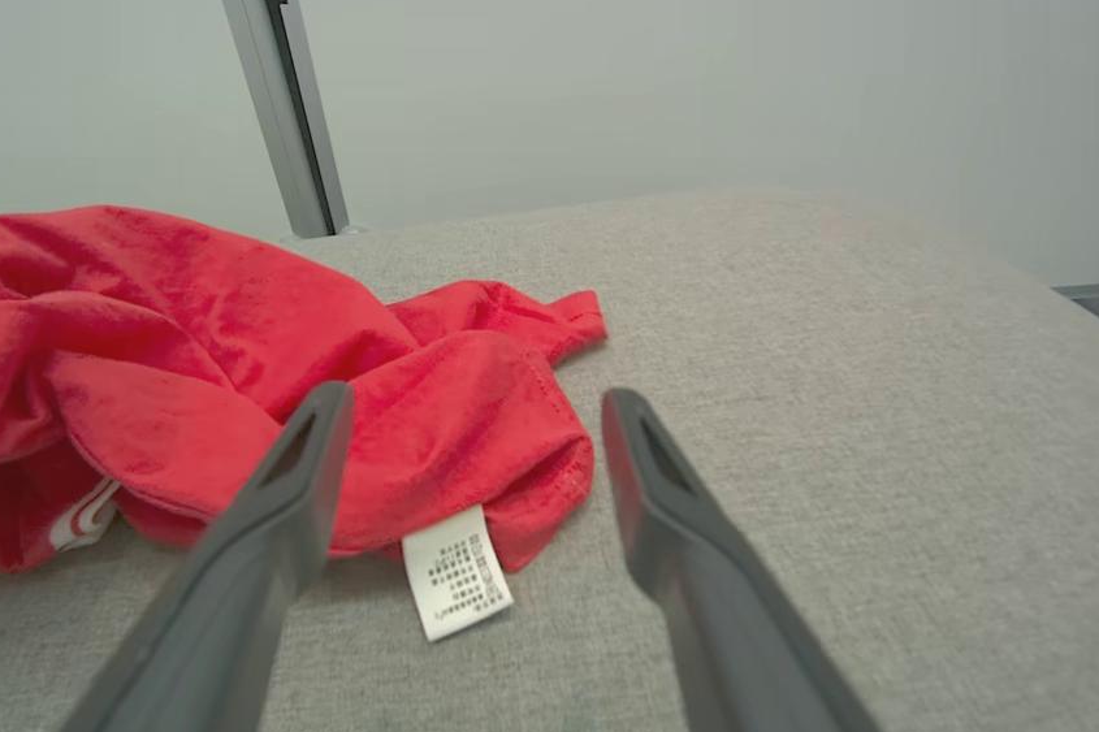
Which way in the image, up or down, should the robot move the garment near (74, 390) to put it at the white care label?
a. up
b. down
b
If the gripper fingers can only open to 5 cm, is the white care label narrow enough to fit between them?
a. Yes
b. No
a
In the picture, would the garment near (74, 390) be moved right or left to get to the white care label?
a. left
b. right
b
